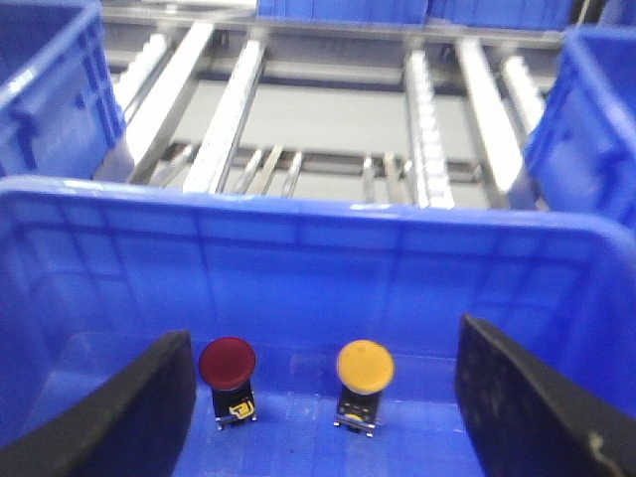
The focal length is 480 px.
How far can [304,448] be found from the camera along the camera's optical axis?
14.43 inches

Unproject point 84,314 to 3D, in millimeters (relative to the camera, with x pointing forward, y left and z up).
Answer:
(407, 196, -72)

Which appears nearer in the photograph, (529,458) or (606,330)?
(529,458)

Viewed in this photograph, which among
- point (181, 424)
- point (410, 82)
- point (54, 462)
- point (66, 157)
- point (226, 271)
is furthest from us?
point (410, 82)

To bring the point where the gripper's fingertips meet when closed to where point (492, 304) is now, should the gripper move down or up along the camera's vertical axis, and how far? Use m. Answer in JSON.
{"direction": "down", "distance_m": 0.025}

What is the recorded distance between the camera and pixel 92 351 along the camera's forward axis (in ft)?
1.351

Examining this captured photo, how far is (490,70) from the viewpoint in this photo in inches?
34.74

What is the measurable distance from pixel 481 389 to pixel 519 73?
854 mm

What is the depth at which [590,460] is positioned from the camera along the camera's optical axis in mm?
64

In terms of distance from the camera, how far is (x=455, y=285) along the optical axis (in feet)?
1.158

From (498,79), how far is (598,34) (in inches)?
14.01

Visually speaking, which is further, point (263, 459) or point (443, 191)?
point (443, 191)

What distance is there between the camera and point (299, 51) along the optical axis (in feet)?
2.956

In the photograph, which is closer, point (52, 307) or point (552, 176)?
point (52, 307)

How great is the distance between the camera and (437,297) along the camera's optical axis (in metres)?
0.363

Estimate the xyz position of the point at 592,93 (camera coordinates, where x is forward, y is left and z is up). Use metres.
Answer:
(0.452, -0.250, 0.124)

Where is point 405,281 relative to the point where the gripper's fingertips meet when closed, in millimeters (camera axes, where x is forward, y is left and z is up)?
(236, -61, -7)

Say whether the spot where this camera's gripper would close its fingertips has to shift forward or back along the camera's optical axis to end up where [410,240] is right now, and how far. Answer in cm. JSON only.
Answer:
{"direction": "forward", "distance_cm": 20.8}

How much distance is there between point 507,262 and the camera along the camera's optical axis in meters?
0.334

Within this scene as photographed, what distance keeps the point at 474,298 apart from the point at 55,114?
41.9 cm

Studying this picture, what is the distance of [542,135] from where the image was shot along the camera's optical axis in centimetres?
58.1

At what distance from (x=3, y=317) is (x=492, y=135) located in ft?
1.913

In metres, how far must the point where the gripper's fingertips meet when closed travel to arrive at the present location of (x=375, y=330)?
0.286

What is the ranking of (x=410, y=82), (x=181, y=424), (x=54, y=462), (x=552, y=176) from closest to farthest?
(x=54, y=462) < (x=181, y=424) < (x=552, y=176) < (x=410, y=82)

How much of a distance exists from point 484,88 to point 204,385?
604mm

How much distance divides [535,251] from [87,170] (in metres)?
0.475

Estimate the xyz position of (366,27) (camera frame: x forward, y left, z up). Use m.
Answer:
(0.893, -0.081, 0.366)
